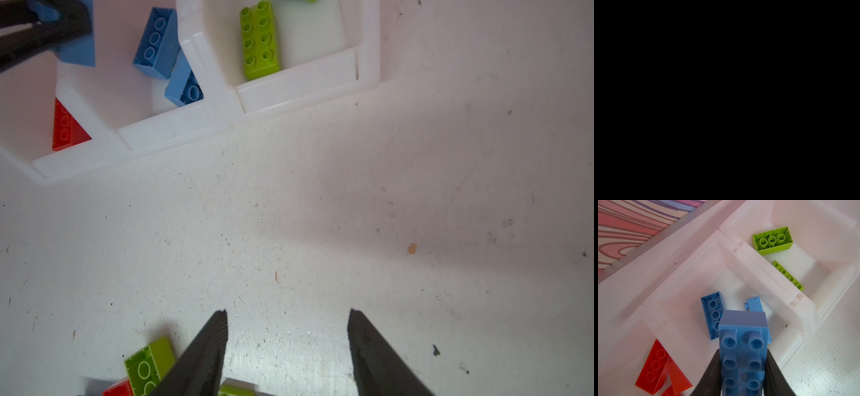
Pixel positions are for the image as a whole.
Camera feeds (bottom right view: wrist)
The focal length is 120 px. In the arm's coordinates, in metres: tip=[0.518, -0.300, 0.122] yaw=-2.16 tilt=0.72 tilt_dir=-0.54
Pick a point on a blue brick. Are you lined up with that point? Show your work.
Blue brick: pixel (743, 330)
Going straight down, the gripper lands at: (740, 357)
Gap right in the image ≈ 0.003 m
Gap up in the image ≈ 0.021 m
Image right, in the arm's axes = (cos(yaw), sin(yaw)) = (cos(-2.16), sin(-2.16)) = (-0.556, -0.831)
Image up, in the arm's axes = (-sin(yaw), cos(yaw)) = (0.831, -0.556)
Move = gap right × image right + gap up × image up = 0.003 × (-0.556, -0.831) + 0.021 × (0.831, -0.556) = (0.016, -0.014) m
New position = tip + move = (0.518, -0.300) + (0.016, -0.014) = (0.534, -0.314) m
Length of the move = √(0.016² + (-0.014)²) = 0.021 m
Lined up (within 0.02 m)? 0.021 ≥ 0.02, so no
